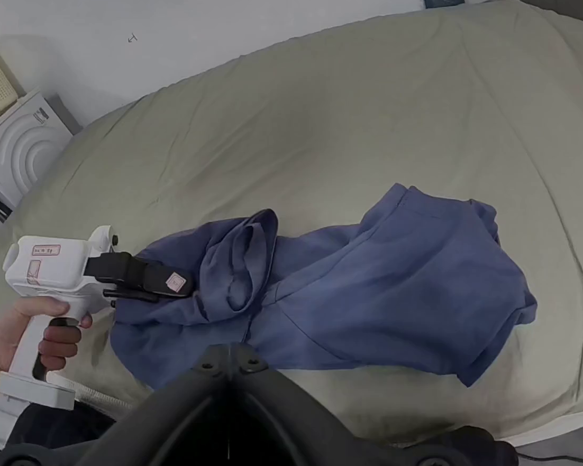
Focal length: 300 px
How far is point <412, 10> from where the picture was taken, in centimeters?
Approximately 89.6 cm.
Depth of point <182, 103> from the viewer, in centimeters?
Close to 81.0 cm.
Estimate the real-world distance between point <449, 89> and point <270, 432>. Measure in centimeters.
Straight line: 54.6 cm.
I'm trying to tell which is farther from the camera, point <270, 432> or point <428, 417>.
Point <428, 417> is more distant.
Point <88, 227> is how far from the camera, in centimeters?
Close to 50.5 cm.
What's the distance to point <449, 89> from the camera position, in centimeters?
Approximately 43.6 cm.
